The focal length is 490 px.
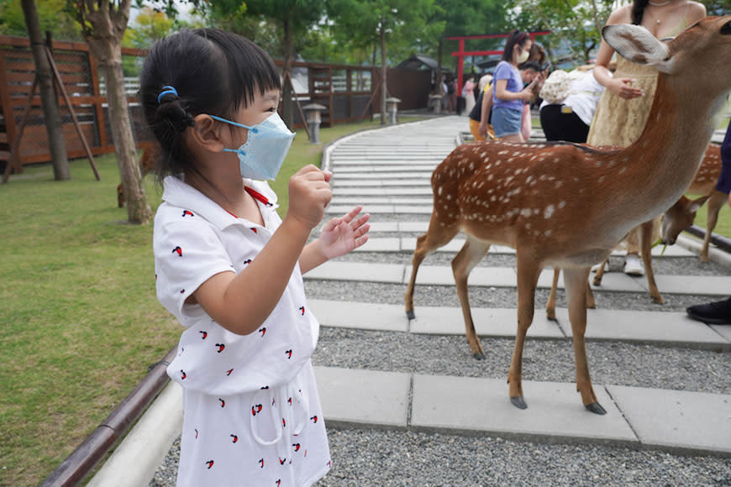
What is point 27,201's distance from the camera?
23.0 feet

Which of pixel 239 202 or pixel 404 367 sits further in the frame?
pixel 404 367

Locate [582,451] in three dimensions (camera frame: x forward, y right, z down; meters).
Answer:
(2.19, 0.97, 0.93)

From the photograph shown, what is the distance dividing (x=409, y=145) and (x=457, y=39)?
17864mm

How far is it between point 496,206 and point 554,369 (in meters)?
1.06

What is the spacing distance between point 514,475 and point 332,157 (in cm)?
882

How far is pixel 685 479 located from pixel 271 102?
219 centimetres

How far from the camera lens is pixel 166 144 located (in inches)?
45.6

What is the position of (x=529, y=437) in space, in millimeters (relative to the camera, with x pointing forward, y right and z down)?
(2256, 761, 897)

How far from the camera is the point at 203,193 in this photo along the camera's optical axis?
1.18m

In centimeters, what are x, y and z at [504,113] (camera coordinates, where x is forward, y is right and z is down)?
(540, 154, -144)

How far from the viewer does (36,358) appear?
2.74m

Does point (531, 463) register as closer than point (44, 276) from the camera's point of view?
Yes

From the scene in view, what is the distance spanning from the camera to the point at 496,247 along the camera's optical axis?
5297mm

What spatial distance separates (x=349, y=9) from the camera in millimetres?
15625

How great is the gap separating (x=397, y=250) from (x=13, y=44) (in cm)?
935

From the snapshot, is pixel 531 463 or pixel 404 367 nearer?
pixel 531 463

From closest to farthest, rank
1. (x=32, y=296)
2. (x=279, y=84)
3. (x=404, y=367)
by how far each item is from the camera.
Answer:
(x=279, y=84) → (x=404, y=367) → (x=32, y=296)

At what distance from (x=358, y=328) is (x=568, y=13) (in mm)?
13866

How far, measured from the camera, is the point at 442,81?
29281 mm

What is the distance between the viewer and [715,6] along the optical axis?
506 inches

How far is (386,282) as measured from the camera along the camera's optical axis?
4270mm

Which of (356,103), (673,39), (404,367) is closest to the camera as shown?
(673,39)
